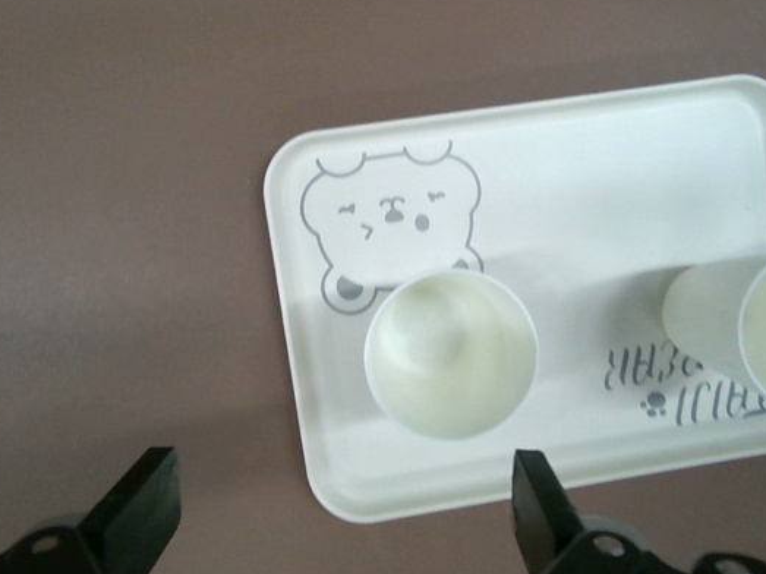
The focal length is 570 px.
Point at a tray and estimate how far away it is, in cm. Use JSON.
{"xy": [583, 199], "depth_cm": 33.1}
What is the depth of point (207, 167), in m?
0.322
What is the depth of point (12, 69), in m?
0.315
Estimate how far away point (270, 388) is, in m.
0.326
